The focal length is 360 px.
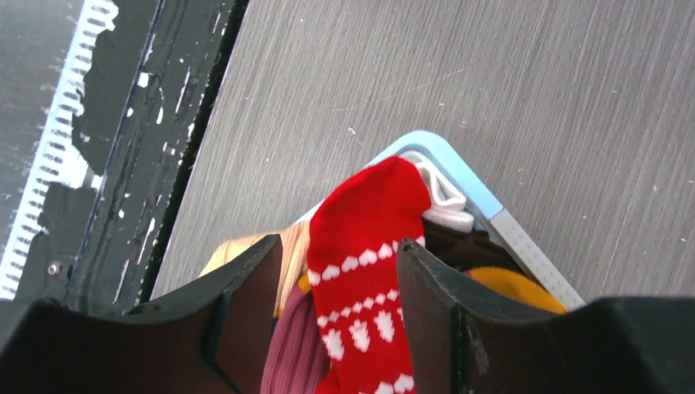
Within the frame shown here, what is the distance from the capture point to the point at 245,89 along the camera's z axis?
289 mm

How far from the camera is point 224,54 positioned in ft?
0.959

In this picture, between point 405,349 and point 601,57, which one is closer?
point 405,349

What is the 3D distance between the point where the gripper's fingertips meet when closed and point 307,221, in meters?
0.045

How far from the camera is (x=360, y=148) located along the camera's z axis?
28.0 centimetres

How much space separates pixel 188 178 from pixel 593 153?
32.0cm

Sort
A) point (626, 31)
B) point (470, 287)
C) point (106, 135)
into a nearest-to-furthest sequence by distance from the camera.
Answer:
point (470, 287)
point (626, 31)
point (106, 135)

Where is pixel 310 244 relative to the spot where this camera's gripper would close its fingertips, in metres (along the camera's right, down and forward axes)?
(-0.013, 0.002, 0.020)

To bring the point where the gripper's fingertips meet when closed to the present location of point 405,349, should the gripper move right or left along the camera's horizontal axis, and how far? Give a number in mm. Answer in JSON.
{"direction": "right", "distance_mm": 36}

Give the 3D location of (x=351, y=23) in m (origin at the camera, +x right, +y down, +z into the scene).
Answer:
(0.006, -0.142, 0.281)

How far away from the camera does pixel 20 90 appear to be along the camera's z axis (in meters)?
0.303

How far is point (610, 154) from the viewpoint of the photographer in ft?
0.863

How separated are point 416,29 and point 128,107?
24.5cm

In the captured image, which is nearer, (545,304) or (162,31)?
(545,304)

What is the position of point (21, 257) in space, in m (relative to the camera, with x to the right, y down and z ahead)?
(-0.277, 0.048, 0.303)

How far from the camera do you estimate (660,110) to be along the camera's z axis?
26.0cm

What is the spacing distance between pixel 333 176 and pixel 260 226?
0.236 feet

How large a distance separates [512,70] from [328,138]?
0.151 metres

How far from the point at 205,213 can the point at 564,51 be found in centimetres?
30.8

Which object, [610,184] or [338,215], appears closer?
[338,215]

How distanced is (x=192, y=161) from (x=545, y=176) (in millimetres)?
281

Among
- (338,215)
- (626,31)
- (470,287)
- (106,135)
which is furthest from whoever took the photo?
(106,135)

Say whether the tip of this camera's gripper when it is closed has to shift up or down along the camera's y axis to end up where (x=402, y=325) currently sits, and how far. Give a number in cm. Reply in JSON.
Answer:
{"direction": "down", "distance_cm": 4.8}

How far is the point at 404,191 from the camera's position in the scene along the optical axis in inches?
7.67

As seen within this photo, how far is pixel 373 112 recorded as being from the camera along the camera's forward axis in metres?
0.279

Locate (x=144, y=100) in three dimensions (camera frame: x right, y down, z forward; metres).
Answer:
(-0.166, -0.084, 0.294)

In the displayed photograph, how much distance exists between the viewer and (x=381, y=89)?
0.279 metres
